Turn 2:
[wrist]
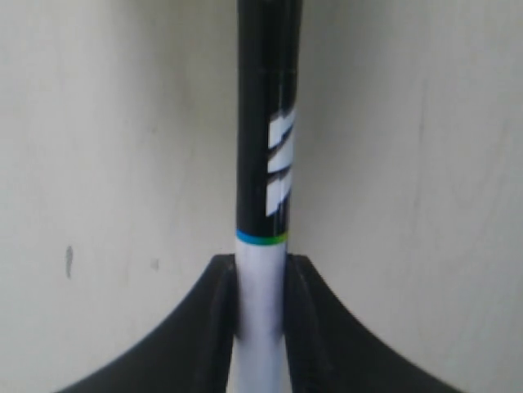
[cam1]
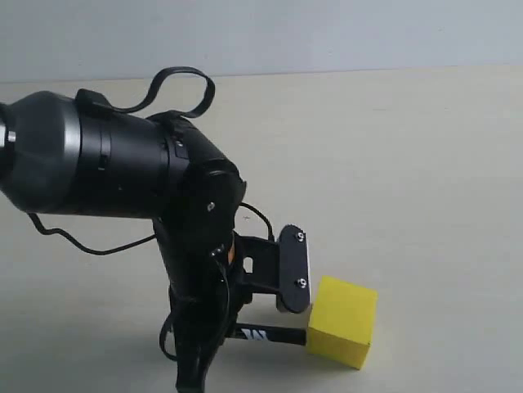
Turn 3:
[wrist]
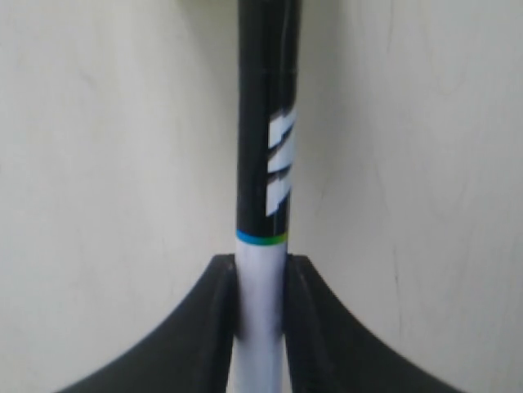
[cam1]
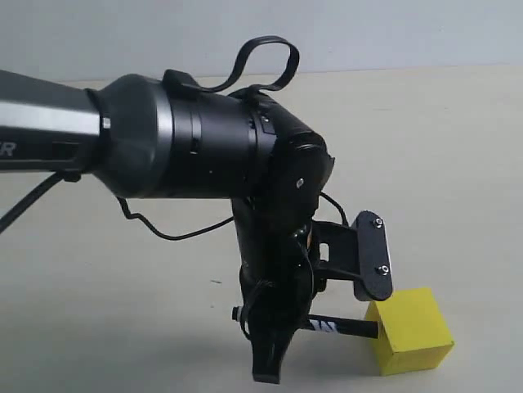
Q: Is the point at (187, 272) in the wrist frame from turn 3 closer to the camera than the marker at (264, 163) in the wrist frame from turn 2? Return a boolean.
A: false
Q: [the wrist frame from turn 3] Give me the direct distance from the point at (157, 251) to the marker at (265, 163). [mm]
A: 99
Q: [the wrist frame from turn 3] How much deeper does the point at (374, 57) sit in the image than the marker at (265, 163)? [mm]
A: 57
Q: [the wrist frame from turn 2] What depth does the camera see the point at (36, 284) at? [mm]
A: 157
